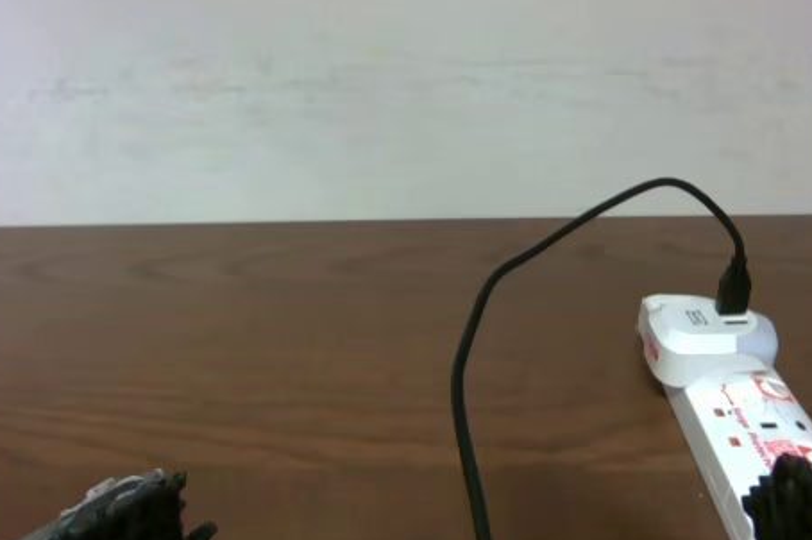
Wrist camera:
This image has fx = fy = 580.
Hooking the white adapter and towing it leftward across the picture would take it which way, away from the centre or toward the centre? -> Toward the centre
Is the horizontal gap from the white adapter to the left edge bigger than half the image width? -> Yes
